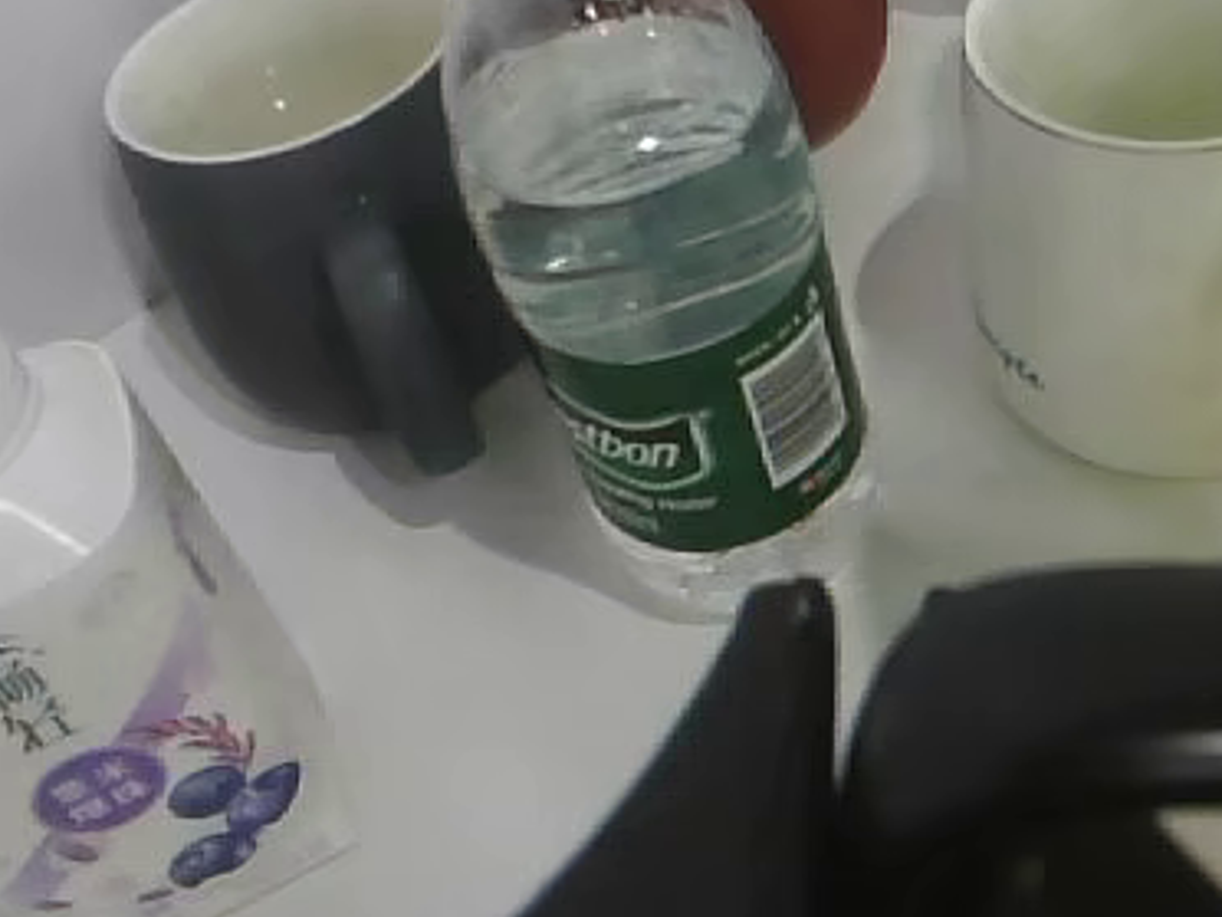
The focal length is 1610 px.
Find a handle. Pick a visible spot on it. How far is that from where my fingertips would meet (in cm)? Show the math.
Where the fingertips would meet: pixel (865, 696), depth ≈ 12.0 cm
Handle: pixel (415, 389), depth ≈ 32.6 cm
Forward = object depth - fingertip depth = 32.6 - 12.0 = 20.6 cm
Right of the fingertips ≈ -8.7 cm
Down from the fingertips ≈ -0.8 cm
Distance = sqrt(forward^2 + right^2 + down^2) = sqrt(20.6^2 + (-8.7)^2 + (-0.8)^2) = 22.4 cm
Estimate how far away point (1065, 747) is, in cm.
8.3
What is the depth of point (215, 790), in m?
0.278
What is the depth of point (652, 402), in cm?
28.5
